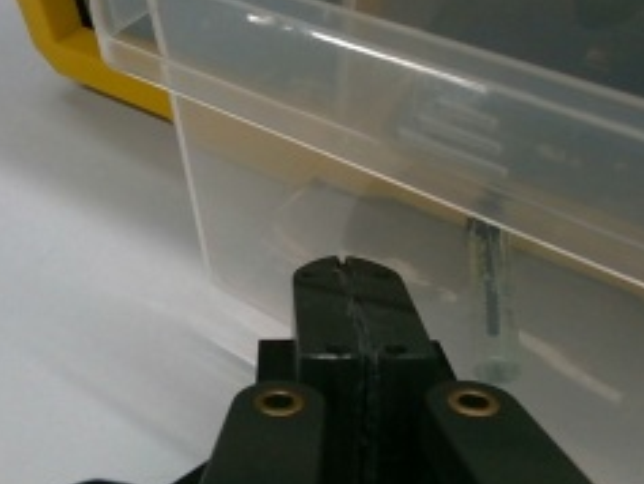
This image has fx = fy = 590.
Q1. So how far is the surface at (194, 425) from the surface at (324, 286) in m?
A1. Roughly 0.070 m in a straight line.

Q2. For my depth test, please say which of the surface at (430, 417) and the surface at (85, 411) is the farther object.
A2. It's the surface at (85, 411).

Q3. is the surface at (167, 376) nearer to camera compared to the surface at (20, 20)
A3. Yes.

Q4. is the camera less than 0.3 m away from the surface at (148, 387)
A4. Yes.

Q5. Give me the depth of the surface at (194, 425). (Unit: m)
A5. 0.146 m, roughly.

